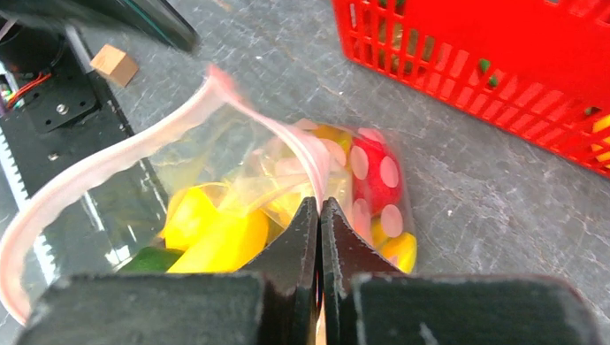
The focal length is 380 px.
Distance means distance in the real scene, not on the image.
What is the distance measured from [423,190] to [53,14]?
320mm

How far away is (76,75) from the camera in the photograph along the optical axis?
1.438ft

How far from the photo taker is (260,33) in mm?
447

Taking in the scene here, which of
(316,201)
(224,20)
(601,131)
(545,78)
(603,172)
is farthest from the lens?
(224,20)

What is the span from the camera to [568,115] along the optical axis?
0.979ft

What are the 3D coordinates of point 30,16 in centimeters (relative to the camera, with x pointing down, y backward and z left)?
(-6.4, -15.9, 11.2)

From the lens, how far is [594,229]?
350 mm

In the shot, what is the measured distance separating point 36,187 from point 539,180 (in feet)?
1.680

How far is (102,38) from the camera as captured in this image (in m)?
0.464

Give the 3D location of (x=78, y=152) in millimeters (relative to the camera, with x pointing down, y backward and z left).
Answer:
(-21, -416, 241)

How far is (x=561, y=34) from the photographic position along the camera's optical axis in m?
0.226

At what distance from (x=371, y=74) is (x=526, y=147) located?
7.03 inches

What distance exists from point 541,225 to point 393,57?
21.6cm

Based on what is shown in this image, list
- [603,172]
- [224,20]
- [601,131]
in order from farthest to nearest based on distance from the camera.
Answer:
[224,20] → [603,172] → [601,131]

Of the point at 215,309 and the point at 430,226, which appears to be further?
the point at 430,226

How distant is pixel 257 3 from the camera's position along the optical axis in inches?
18.10

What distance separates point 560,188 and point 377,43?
0.230 m

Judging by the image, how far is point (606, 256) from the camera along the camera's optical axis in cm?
34.2

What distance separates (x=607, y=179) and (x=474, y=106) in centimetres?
15.1

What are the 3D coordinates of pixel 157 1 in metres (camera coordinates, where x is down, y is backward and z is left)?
(-0.064, -0.144, 0.055)

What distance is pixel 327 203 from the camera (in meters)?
0.133

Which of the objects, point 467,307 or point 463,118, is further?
point 463,118

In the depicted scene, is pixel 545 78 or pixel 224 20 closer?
pixel 545 78
